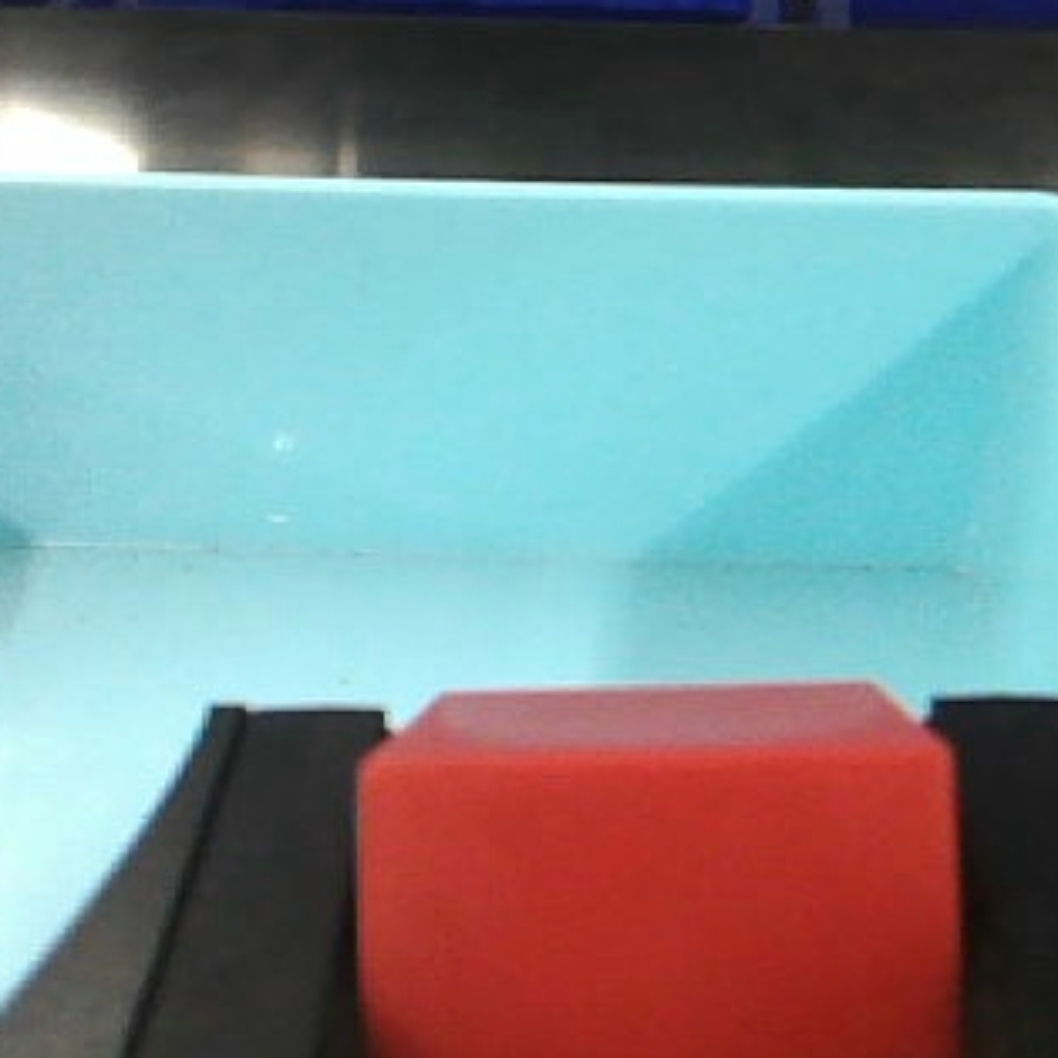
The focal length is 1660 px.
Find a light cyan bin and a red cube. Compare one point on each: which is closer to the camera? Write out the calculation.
Light cyan bin: at (190, 439), depth ≈ 36.4 cm
Red cube: at (662, 911), depth ≈ 8.9 cm
Depths: 8.9 < 36.4
Closer to the camera: red cube
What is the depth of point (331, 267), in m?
0.34
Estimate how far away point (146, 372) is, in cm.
35.2
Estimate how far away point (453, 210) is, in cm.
32.7
